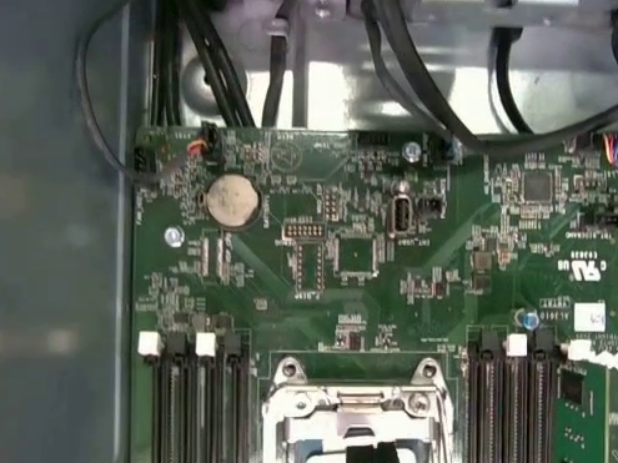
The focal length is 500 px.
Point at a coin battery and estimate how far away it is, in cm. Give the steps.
Location: (232, 200)
Edge pixels: (213, 181), (252, 220)
Span in the image = sqrt((252 - 213)**2 + (220 - 181)**2) = 55 px
Physical span ~ 2.2 cm
Distance from the camera = focal length * physical span / span in the image = 500 * 2.2 / 55 = 20.0 cm
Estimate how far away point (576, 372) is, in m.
0.183
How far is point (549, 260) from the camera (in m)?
0.202
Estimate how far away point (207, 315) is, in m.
0.196
